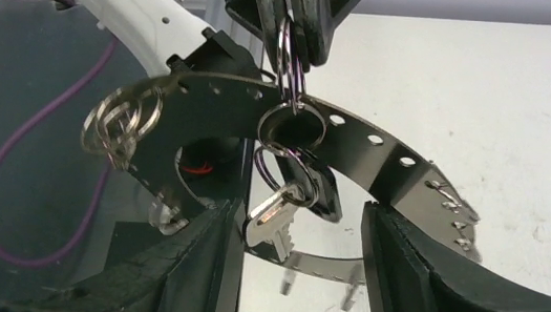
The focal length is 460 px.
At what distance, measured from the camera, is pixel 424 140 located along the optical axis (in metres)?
0.550

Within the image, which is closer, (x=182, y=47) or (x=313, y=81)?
(x=182, y=47)

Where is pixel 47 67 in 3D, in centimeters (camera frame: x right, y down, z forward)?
(-29.7, -11.6, 62.0)

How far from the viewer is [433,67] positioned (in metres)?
0.623

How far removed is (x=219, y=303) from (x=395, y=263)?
1.80 inches

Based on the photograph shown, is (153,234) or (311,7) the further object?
(153,234)

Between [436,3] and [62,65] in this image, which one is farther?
[436,3]

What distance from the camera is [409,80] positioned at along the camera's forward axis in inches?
23.95

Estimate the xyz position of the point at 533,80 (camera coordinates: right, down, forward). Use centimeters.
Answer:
(36.4, -10.7, 61.2)

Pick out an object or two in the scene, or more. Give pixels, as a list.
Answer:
- key (268, 222)
- keyring (299, 181)

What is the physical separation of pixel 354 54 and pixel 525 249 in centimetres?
33.7

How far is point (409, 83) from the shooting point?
605mm

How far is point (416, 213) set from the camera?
139 millimetres

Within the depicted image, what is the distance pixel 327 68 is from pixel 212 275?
54.0cm

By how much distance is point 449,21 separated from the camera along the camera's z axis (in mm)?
682

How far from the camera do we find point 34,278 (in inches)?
17.92

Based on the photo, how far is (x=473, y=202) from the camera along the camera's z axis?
500 millimetres

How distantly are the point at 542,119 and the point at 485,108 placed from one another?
7.6cm
